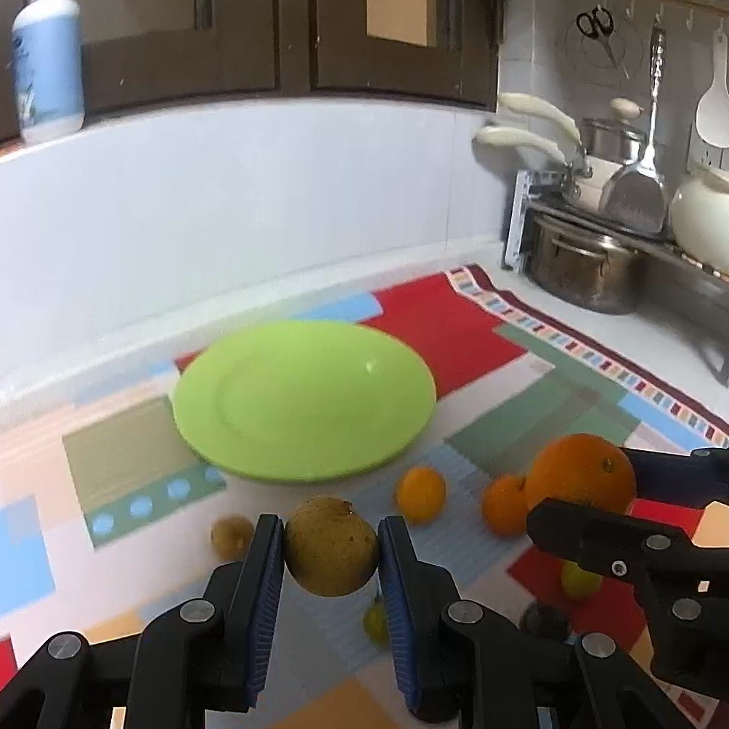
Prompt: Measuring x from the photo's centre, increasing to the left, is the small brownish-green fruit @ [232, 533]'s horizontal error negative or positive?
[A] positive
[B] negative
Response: [A] positive

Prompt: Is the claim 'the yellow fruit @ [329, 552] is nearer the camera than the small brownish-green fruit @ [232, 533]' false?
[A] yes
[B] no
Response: [B] no

